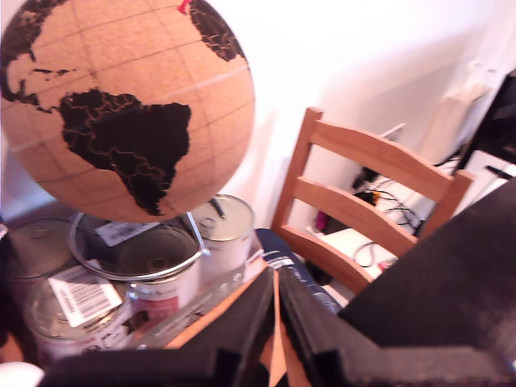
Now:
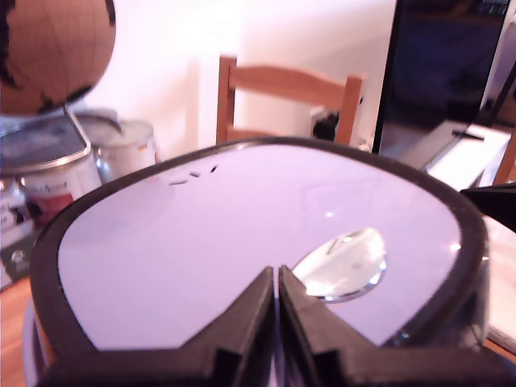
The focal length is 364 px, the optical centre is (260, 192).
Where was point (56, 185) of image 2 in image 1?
[167, 291]
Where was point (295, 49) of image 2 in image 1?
[367, 87]
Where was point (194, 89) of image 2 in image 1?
[270, 133]
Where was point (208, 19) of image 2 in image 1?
[299, 66]
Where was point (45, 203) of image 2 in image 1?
[153, 308]
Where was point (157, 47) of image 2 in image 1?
hidden
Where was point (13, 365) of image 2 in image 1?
out of view
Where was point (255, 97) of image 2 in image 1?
hidden
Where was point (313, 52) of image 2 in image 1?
[381, 89]
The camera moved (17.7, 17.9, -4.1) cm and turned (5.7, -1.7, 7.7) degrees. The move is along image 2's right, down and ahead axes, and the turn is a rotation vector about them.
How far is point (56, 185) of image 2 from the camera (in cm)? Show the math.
Match in image 1: (167, 291)
Lens distortion: small
Corrected for the turn = (167, 291) rotated by (-5.7, 1.7, -7.7) degrees = (192, 342)
Parallax in y = 342 - 185 = 157 px
Pixels from centre = 342 - 192 = 150 px
Depth = (focal length * move down - pixels from centre * move ahead) / parallax = (364 * 17.9 - 150 * (-4.1)) / 157 = (6515.6 - (-615)) / 157 = 7130.6 / 157 = 45.4 cm
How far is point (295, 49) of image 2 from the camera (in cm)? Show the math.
Match in image 1: (367, 87)
Lens distortion: small
Corrected for the turn = (367, 87) rotated by (-5.7, 1.7, -7.7) degrees = (364, 111)
Parallax in x = 364 - 295 = 69 px
Pixels from centre = 364 - 260 = 104 px
Depth = (focal length * move right - pixels from centre * move ahead) / parallax = (364 * 17.7 - 104 * (-4.1)) / 69 = (6442.8 - (-426.4)) / 69 = 6869.2 / 69 = 99.6 cm
